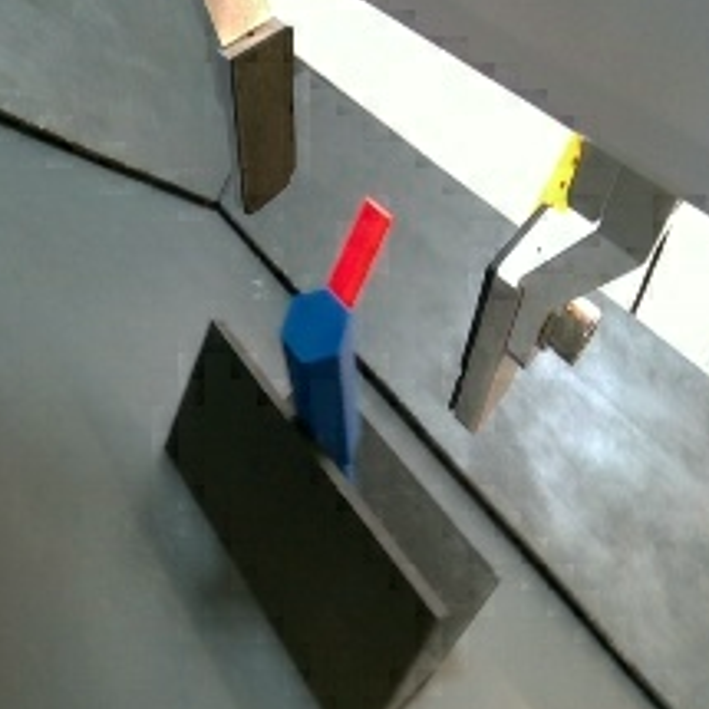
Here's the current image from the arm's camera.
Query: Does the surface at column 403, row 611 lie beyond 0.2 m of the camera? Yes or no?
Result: no
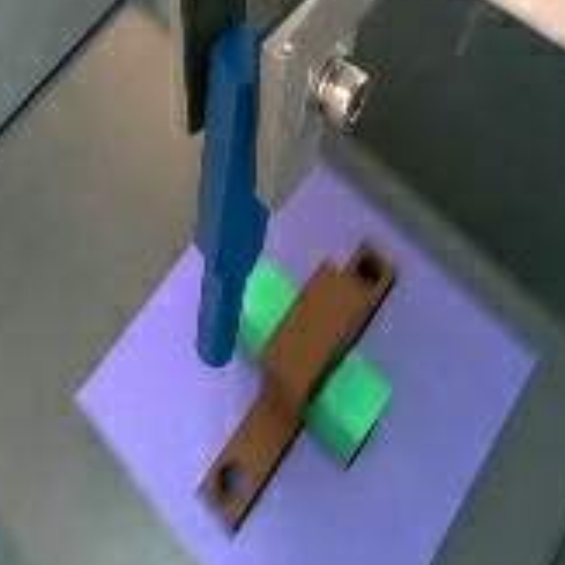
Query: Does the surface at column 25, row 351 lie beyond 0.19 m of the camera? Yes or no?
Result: yes
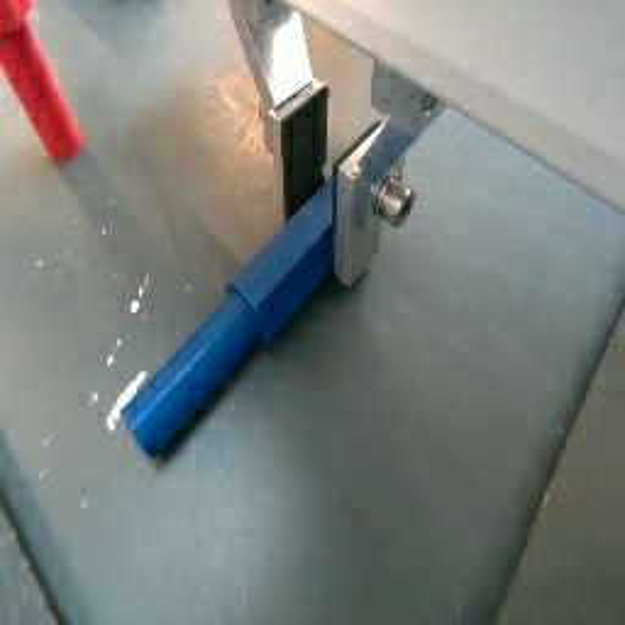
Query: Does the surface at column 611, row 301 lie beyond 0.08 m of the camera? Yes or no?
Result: yes
